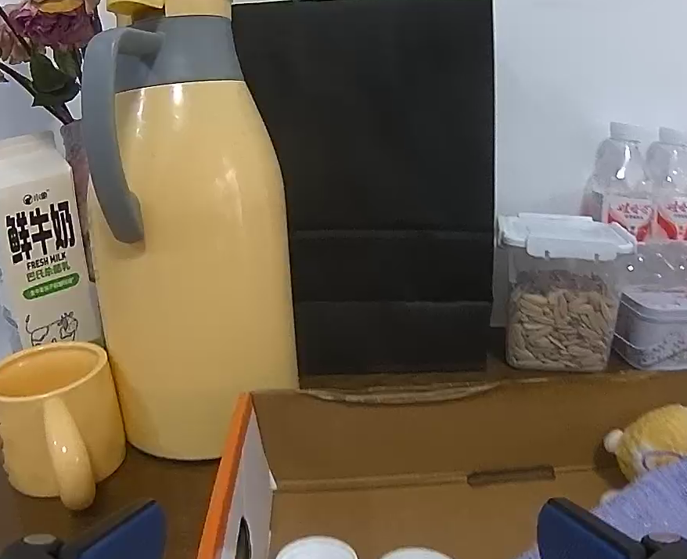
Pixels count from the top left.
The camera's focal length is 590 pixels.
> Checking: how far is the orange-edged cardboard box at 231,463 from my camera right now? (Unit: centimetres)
25.5
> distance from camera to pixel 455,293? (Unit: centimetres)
49.9
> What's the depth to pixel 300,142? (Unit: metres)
0.480
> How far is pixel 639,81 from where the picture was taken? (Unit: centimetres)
55.4
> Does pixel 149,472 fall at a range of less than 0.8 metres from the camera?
yes
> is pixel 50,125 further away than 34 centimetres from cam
yes
